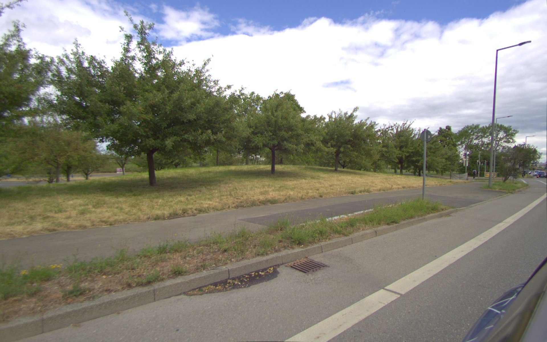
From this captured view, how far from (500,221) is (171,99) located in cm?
1079

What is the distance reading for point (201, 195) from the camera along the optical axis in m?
10.3

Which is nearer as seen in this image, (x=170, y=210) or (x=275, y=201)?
(x=170, y=210)

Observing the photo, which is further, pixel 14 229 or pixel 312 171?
pixel 312 171

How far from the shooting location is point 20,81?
8.72m

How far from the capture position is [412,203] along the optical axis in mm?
9228

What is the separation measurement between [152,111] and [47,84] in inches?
132

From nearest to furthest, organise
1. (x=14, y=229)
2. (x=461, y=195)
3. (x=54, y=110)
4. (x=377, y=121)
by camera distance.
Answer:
(x=14, y=229), (x=54, y=110), (x=461, y=195), (x=377, y=121)

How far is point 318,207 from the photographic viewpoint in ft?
31.4

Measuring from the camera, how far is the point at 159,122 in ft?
32.4

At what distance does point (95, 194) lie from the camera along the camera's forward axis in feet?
32.5

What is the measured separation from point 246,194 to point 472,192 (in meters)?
14.9

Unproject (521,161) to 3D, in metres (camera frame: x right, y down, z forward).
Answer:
(22.76, -0.53, 25.55)

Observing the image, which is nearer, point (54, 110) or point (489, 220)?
point (489, 220)

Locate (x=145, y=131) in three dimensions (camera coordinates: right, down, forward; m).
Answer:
(-4.22, -1.19, 9.60)

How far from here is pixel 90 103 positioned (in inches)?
346

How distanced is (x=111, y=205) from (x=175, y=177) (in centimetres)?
831

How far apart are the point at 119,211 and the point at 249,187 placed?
6213 millimetres

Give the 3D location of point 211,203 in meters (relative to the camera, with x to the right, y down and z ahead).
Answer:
(-1.91, 1.13, 9.30)

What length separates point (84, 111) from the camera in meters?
10.2

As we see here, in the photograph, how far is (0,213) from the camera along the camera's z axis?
6.58 metres

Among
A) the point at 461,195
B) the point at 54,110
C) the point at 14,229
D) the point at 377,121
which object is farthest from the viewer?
the point at 377,121

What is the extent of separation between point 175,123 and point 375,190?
11.3m
